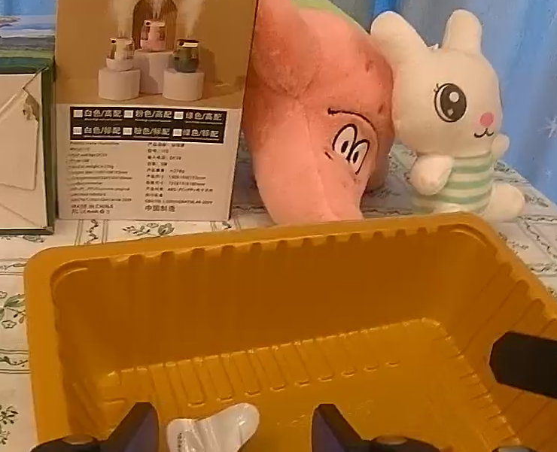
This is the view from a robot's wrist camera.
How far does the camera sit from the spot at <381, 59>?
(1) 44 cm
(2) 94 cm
(1) 44 cm

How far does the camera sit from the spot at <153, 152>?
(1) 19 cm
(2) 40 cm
(2) 40 cm

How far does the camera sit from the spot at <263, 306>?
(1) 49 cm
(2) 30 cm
(2) 30 cm

